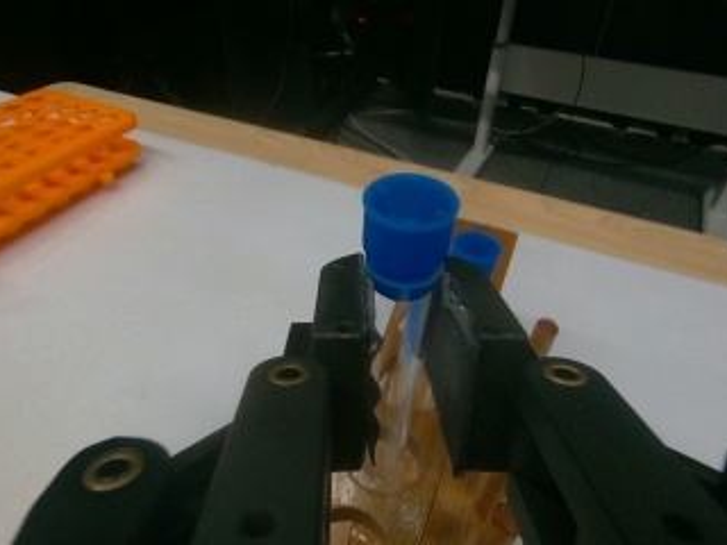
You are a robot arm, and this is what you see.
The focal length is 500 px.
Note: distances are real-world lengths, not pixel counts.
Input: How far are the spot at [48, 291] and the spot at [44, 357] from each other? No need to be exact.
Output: Best guess: 60 millimeters.
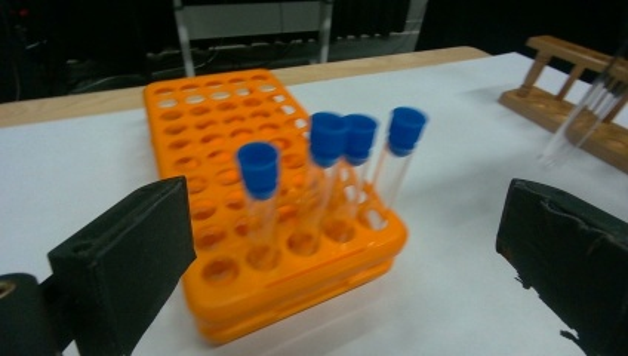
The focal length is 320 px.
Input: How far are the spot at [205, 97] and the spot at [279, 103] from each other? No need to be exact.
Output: Best guess: 67 millimeters.
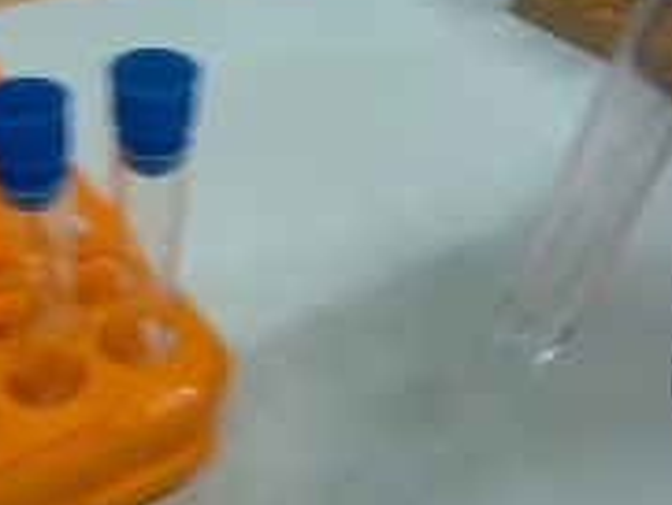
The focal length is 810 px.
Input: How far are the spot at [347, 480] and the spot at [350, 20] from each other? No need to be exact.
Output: Best guess: 277 millimeters.
